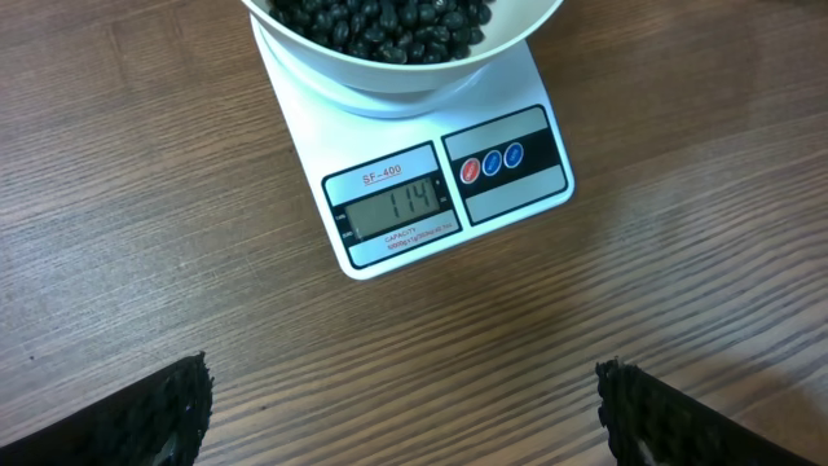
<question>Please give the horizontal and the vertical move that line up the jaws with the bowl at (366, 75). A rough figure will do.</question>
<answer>left 2 cm, then up 5 cm</answer>
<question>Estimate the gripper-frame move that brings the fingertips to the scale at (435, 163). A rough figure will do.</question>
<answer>right 1 cm, then up 0 cm, then forward 17 cm</answer>
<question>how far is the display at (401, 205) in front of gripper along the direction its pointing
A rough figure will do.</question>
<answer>about 15 cm</answer>
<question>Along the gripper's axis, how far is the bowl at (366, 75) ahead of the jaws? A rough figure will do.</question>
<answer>about 11 cm</answer>
